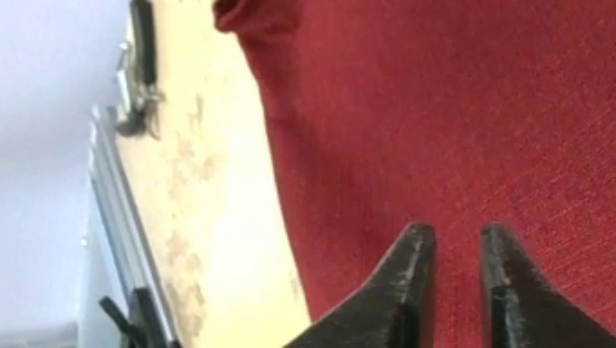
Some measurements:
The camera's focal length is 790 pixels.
In the real scene, the surface at <452, 2> and the surface at <176, 60> are separated by 32 cm, point to point.
Along the camera's viewing axis, the surface at <98, 20> is 67 cm out.
Looking at the surface at <306, 31> and the surface at <555, 145>, what sits nearer the lens is the surface at <555, 145>.
The depth at the surface at <452, 2> is 23 cm.
The surface at <421, 213> has a depth from the camera of 25 cm.
